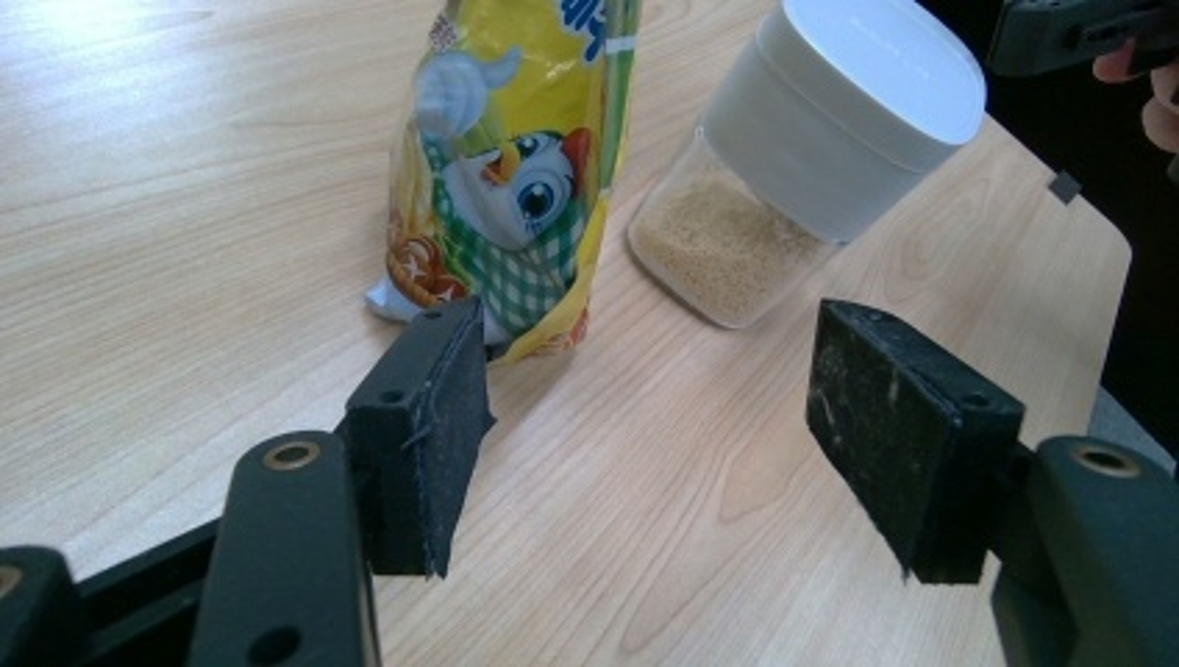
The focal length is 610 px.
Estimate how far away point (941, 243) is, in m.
0.369
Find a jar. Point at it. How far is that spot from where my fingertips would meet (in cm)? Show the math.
Where the fingertips would meet: at (643, 344), depth ≈ 11.2 cm
Jar: at (849, 95), depth ≈ 17.5 cm
Forward = object depth - fingertip depth = 17.5 - 11.2 = 6.3 cm
Right of the fingertips ≈ 6.6 cm
Down from the fingertips ≈ -7.1 cm
Straight-line distance = √(forward² + right² + down²) = √(6.3² + 6.6² + (-7.1)²) = 11.6 cm
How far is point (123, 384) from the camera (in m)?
0.166
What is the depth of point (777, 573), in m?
0.213
